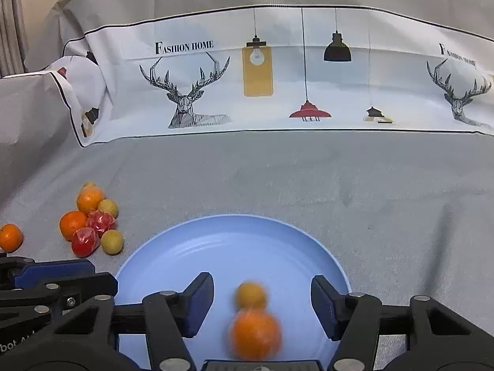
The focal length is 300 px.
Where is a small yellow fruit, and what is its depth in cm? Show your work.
Pixel: (251, 294)
Endpoints: (234, 296), (267, 295)
Size in the image = √((267 − 234)² + (296 − 295)²) = 33 px
Real size ≈ 2.7 cm
Depth = focal length × real size ÷ size in the image = 300 × 2.7 ÷ 33 = 24.5 cm
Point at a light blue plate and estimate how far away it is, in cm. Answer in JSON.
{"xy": [226, 246], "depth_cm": 29.1}
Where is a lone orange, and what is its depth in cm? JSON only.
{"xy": [10, 237], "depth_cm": 27.9}
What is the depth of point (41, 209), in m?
0.356
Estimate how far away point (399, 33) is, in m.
0.493
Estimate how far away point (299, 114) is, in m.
0.556
